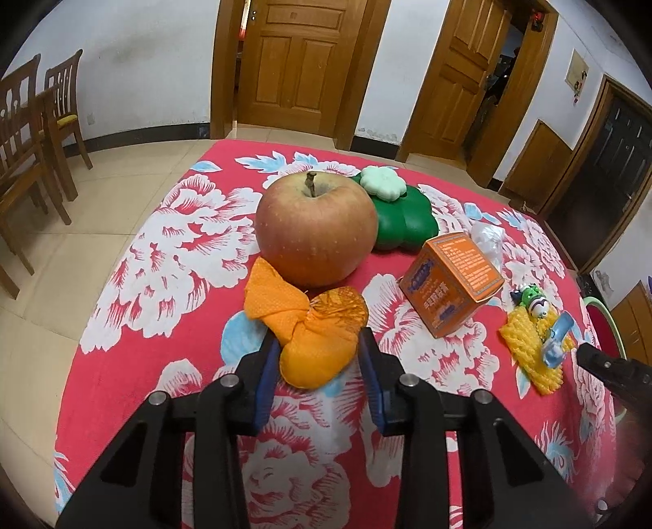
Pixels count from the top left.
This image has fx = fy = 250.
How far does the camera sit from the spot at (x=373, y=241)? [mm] 137 mm
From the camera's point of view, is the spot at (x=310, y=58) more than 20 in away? yes
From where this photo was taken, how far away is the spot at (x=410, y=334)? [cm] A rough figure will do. 15 cm
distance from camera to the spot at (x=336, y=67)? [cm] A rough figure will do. 131 cm
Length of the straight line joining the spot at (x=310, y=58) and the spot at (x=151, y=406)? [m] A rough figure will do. 1.93 m
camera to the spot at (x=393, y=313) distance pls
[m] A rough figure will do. 0.15 m
